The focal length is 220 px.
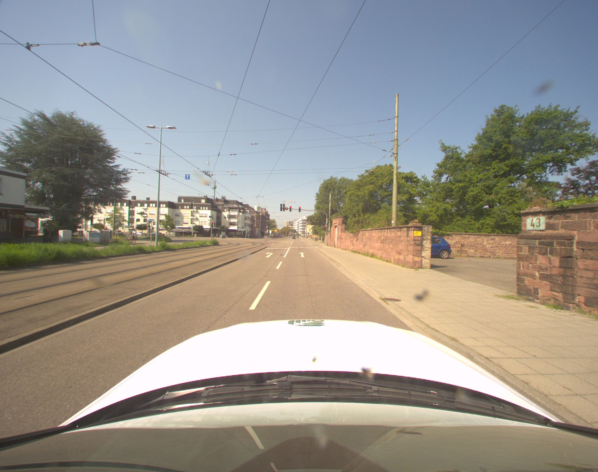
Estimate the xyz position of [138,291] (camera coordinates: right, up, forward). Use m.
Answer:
(-4.30, -1.47, 5.85)

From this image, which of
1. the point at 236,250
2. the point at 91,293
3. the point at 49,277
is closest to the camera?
the point at 91,293

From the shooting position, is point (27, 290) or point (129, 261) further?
point (129, 261)

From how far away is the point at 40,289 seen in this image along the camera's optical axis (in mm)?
5747

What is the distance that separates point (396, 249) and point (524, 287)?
6197 mm

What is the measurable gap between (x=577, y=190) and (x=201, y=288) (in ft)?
188

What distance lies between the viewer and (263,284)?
713 cm

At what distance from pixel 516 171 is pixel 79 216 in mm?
61180

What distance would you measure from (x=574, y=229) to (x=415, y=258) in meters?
5.64

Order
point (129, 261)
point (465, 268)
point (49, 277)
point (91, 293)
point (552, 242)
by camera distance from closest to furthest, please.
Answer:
point (552, 242) < point (91, 293) < point (49, 277) < point (465, 268) < point (129, 261)

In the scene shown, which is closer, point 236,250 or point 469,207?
point 236,250

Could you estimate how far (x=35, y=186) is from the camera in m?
29.9

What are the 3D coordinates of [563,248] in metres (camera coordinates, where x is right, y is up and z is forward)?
(5.20, -0.28, 4.47)

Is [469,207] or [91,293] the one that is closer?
[91,293]

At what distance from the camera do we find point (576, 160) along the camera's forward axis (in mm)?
22385

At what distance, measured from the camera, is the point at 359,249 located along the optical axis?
723 inches

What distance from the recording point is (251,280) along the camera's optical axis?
777 cm

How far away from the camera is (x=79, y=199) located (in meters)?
34.8

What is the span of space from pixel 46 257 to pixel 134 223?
8508 cm

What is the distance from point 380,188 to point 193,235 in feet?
221

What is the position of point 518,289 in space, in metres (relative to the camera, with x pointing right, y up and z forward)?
(5.12, -1.28, 5.31)

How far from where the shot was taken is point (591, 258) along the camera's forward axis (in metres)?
4.11

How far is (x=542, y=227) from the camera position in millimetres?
4943
